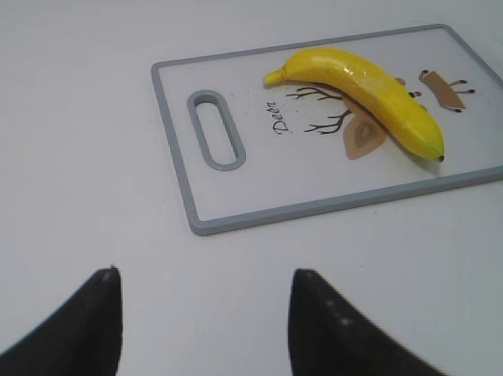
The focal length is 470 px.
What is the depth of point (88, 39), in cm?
56.2
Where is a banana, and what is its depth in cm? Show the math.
Position in the image: (339, 68)
Opposite edges: (289, 60), (439, 130)
Span in the image = sqrt((439 - 289)^2 + (130 - 60)^2) = 166 px
Physical span ≈ 16.0 cm
Distance from the camera = focal length * physical span / span in the image = 470 * 16.0 / 166 = 45.3 cm
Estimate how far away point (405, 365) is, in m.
0.076
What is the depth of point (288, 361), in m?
0.331
